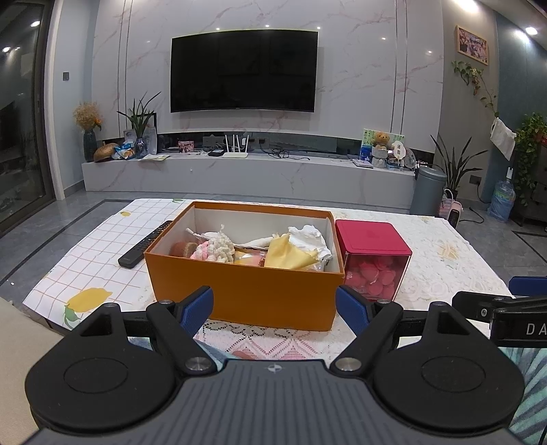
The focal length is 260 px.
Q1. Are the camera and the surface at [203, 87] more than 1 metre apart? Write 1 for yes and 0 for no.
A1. 1

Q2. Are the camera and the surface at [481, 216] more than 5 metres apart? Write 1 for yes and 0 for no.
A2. 0

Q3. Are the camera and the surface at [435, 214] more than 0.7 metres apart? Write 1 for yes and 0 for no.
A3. 1

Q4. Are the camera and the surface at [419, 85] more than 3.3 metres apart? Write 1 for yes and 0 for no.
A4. 0

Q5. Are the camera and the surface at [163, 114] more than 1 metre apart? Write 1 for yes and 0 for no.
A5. 1

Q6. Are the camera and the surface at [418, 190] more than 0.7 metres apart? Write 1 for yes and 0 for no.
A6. 1

